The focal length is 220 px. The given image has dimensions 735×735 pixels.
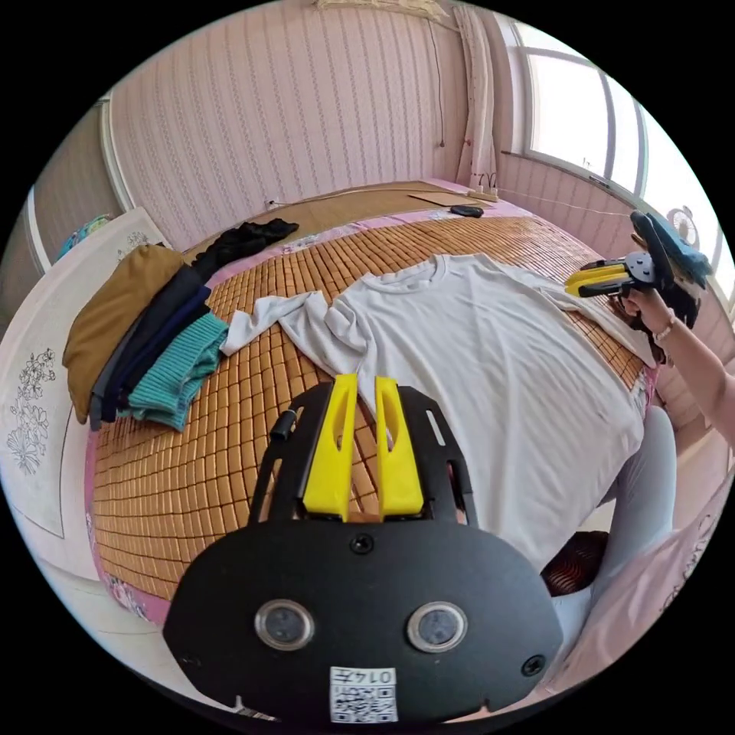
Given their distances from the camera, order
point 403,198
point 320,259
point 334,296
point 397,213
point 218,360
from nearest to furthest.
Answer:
point 218,360 < point 334,296 < point 320,259 < point 397,213 < point 403,198

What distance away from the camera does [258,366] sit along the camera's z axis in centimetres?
40.3

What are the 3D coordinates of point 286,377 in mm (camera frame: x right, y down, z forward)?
(-153, 3, 381)

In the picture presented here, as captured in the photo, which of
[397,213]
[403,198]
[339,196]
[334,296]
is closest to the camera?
[334,296]

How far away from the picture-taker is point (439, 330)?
41.4 cm

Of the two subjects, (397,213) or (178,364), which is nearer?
(178,364)

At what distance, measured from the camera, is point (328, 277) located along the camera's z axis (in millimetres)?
563

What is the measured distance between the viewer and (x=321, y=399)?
0.329ft

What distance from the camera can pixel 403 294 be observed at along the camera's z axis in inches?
19.15

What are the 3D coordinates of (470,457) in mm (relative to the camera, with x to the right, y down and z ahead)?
(142, 115, 272)

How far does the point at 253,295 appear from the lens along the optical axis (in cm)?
56.3

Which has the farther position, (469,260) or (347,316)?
(469,260)

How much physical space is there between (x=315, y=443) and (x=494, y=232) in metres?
1.048

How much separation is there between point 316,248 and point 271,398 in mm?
617

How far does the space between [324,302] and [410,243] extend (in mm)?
419

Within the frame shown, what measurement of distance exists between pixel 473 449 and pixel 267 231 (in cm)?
109.5

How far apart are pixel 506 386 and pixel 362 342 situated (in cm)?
27.0

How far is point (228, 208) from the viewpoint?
1.181 metres

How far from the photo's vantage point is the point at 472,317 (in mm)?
427

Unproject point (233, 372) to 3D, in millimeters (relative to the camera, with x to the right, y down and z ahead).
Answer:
(-288, -6, 401)

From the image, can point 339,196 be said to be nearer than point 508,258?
No

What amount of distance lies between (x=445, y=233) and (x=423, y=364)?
2.156 feet

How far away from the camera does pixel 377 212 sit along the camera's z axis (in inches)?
35.71
